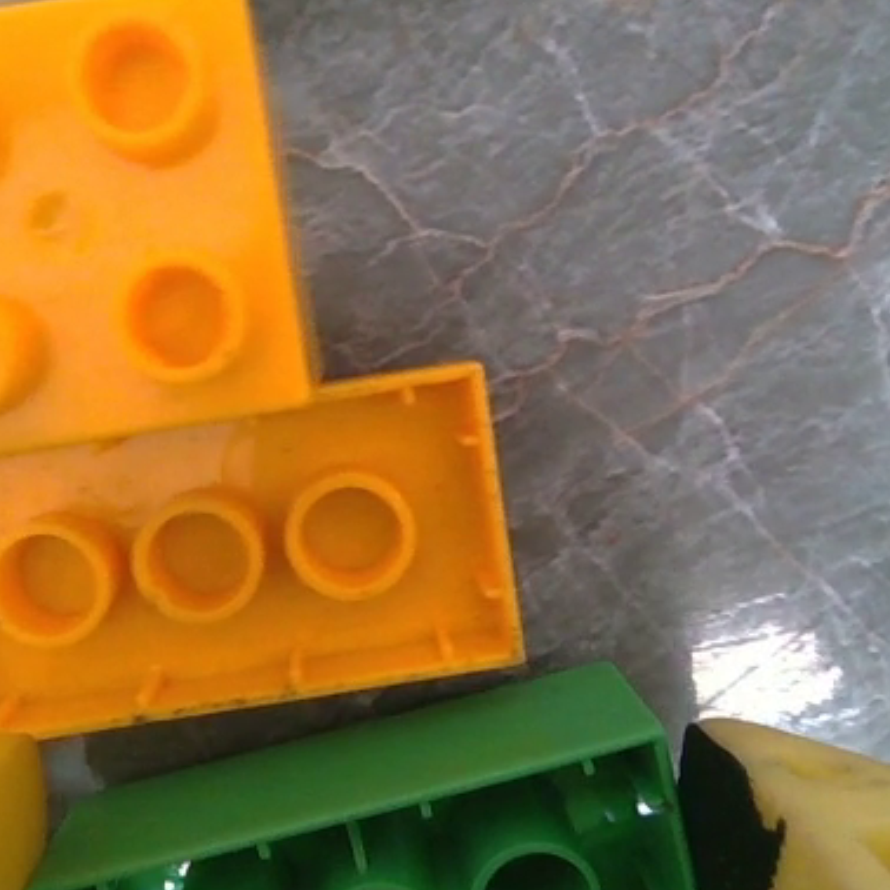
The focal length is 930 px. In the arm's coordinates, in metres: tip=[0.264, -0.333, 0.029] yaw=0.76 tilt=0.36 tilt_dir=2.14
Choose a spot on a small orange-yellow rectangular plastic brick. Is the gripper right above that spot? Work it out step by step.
Small orange-yellow rectangular plastic brick: pixel (311, 549)
Spot straight below the gripper: (372, 771)
Error right in the image ≈ -0.006 m
Error up in the image ≈ 0.022 m
Image right, in the arm's axes = (cos(yaw), sin(yaw)) = (cos(0.76), sin(0.76)) = (0.725, 0.689)
Image up, in the arm's axes = (-sin(yaw), cos(yaw)) = (-0.689, 0.725)
Move = error right · image right + error up · image up = -0.006 · (0.725, 0.689) + 0.022 · (-0.689, 0.725) = (-0.020, 0.012) m
New position = tip + move = (0.264, -0.333) + (-0.020, 0.012) = (0.244, -0.321) m
Distance to move = √((-0.020)² + 0.012²) = 0.023 m
Lined up (within 0.02 m)? 0.023 ≥ 0.02, so no
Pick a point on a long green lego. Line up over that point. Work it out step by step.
Long green lego: pixel (479, 844)
Spot straight below the gripper: (372, 771)
Error right in the image ≈ 0.010 m
Error up in the image ≈ -0.004 m
Image right, in the arm's axes = (cos(yaw), sin(yaw)) = (cos(0.76), sin(0.76)) = (0.725, 0.689)
Image up, in the arm's axes = (-sin(yaw), cos(yaw)) = (-0.689, 0.725)
Move = error right · image right + error up · image up = 0.010 · (0.725, 0.689) + (-0.004) · (-0.689, 0.725) = (0.010, 0.004) m
New position = tip + move = (0.264, -0.333) + (0.010, 0.004) = (0.274, -0.329) m
Distance to move = √(0.010² + 0.004²) = 0.011 m
Lined up before moving (within 0.02 m)? 0.011 < 0.02, so yes
